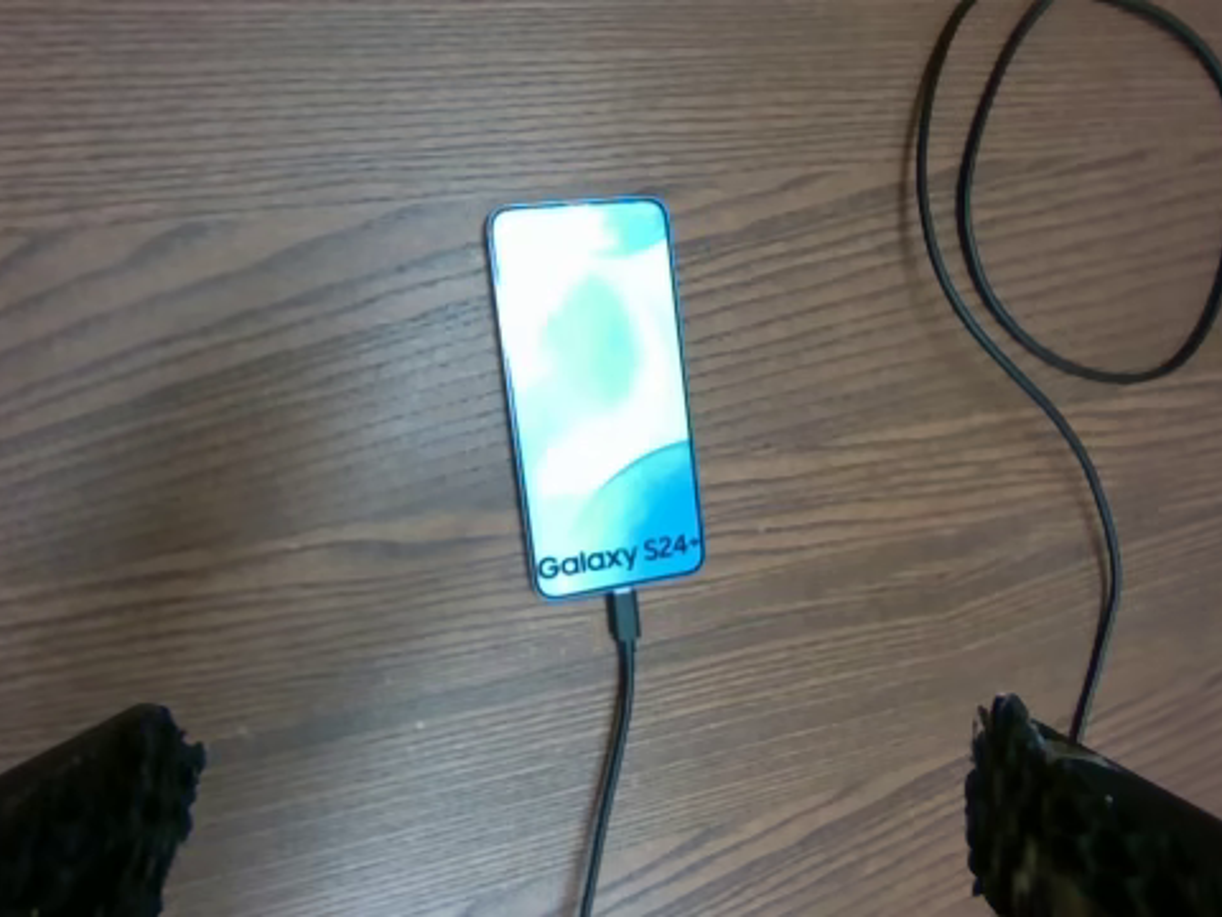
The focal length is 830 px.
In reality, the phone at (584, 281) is 7.3 cm wide.
